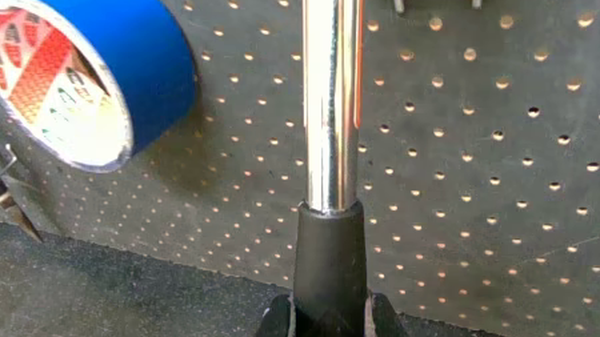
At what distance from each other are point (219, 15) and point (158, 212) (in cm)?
19.7

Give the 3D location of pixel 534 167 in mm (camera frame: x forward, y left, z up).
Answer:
(191, -106, 1)

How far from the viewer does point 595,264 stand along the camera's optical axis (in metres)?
0.210

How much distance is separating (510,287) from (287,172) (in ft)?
0.481

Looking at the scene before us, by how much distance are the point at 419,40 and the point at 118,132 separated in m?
0.163

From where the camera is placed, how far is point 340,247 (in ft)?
0.276

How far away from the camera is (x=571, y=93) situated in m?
0.164

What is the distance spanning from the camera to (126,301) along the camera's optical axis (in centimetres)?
39.2

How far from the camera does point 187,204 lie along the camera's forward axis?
334mm

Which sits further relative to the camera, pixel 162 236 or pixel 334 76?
pixel 162 236

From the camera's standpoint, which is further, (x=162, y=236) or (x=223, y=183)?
(x=162, y=236)

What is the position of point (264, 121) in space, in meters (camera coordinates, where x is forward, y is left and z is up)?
(0.246, 0.019, 0.026)

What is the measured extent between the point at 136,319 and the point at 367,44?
12.14 inches

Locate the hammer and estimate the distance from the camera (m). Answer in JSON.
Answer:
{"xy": [331, 56], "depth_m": 0.071}

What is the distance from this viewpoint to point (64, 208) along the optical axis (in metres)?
0.425

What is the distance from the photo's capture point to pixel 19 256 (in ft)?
1.570

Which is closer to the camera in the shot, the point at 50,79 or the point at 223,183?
the point at 50,79

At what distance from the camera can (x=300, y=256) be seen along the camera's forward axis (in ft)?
0.289
